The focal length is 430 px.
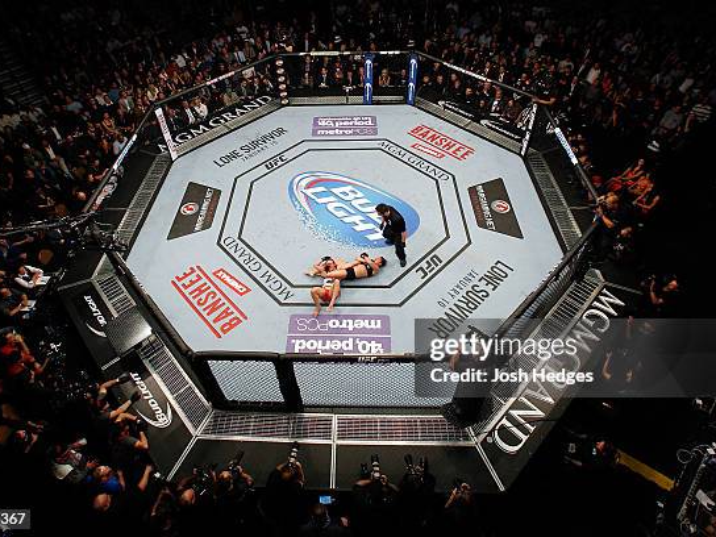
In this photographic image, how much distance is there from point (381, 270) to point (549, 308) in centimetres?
291

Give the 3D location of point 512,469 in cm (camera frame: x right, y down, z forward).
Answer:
(190, 247, 539)

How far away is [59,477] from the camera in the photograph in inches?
197

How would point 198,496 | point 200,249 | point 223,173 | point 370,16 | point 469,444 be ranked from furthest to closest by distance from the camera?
point 370,16
point 223,173
point 200,249
point 469,444
point 198,496

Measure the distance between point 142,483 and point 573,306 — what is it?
268 inches

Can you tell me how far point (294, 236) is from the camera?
8794 mm

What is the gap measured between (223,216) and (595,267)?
7371mm

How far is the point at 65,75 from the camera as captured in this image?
13.2m

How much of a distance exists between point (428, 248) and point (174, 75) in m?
10.2

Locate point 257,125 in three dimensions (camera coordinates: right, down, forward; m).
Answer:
(-2.86, -4.05, 12.18)

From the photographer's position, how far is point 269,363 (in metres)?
5.21

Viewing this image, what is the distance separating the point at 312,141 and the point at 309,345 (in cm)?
655

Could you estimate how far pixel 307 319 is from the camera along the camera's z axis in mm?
7336

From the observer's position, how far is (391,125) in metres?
12.1

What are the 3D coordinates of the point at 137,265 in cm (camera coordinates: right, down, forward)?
(-432, -6, 832)

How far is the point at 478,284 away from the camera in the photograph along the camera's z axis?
25.8 feet

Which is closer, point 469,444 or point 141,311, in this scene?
point 469,444

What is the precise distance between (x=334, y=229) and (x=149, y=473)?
541cm

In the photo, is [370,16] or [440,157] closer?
[440,157]

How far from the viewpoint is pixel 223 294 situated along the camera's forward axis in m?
7.72

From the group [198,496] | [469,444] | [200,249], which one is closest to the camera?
[198,496]

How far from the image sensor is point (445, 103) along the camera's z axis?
12.4 metres

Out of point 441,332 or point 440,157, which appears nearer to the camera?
point 441,332
